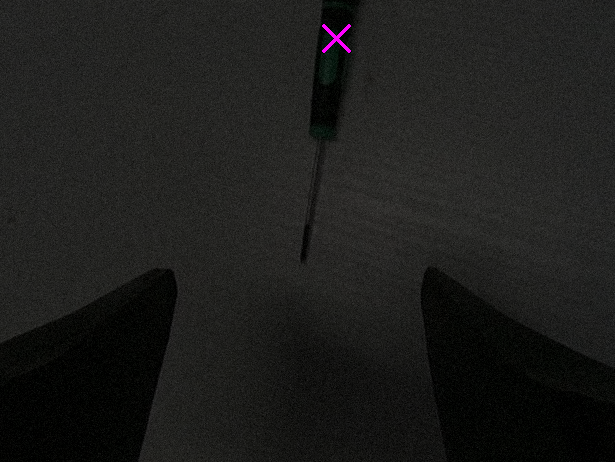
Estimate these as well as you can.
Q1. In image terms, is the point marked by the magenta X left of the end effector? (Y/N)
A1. N

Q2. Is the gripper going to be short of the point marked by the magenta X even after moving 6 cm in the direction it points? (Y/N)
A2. Y

